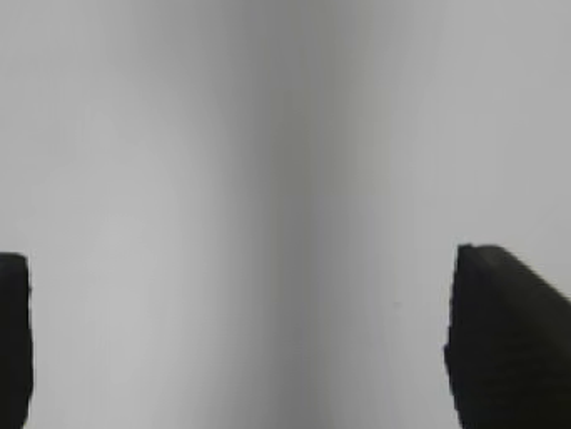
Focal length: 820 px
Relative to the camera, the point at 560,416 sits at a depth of 0.090 meters.
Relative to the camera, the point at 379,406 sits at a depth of 0.375 meters.
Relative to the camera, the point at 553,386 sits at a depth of 0.091 meters.
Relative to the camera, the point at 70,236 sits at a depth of 0.349 meters.
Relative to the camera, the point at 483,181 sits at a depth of 0.356 meters.
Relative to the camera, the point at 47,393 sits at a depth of 0.363 meters.
